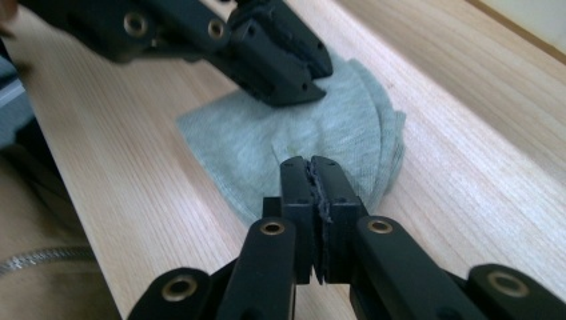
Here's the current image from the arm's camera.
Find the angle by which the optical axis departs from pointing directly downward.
20°.
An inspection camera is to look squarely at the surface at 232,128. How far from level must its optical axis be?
88°.
